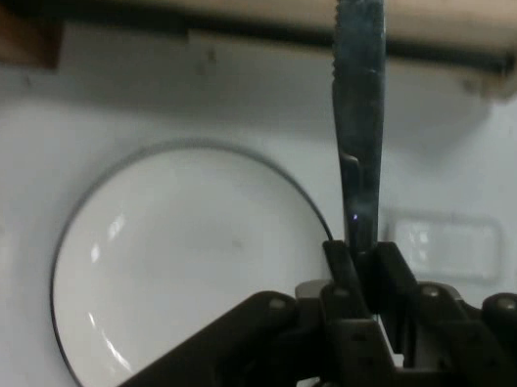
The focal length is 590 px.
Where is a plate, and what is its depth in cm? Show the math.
Location: (190, 230)
Edges: (53, 318), (294, 183)
Size in the image = √((294 − 53)² + (318 − 183)²) = 276 px
Real size ≈ 17.2 cm
Depth = focal length × real size / size in the image = 590 × 17.2 / 276 = 36.8 cm
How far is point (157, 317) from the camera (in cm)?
37.7
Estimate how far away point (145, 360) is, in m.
0.374
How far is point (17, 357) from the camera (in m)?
0.385
